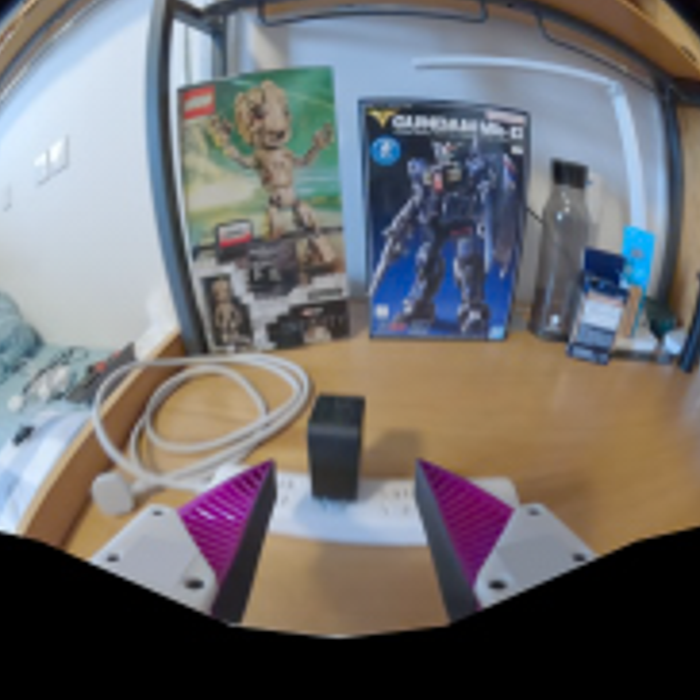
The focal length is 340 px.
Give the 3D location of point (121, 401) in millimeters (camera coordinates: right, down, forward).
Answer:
(-245, 59, 298)

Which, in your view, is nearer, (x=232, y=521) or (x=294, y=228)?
(x=232, y=521)

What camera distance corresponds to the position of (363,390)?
0.36 metres

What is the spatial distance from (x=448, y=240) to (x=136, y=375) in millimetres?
393

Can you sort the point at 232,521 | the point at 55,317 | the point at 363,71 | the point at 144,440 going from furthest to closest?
1. the point at 55,317
2. the point at 363,71
3. the point at 144,440
4. the point at 232,521

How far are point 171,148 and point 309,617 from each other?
1.523ft

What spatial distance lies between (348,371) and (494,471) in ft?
0.67

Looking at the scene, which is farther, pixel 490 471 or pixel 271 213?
pixel 271 213

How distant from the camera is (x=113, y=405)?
0.28m

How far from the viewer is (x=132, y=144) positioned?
1.530ft

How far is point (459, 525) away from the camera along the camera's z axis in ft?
0.32

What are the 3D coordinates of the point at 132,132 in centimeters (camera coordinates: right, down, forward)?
(-43.3, -42.9, 45.2)

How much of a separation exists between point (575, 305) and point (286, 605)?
45.8cm

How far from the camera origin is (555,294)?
394mm

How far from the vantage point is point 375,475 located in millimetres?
268

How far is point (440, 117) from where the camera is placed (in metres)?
0.28

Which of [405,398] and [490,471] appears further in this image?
[405,398]

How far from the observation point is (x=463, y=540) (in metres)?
0.09

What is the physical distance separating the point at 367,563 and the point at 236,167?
0.41 metres

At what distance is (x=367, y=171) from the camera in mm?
326

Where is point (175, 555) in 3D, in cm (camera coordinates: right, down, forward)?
(-4.9, 6.0, 7.2)

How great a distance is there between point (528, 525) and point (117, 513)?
0.976ft

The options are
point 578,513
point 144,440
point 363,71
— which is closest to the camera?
point 578,513
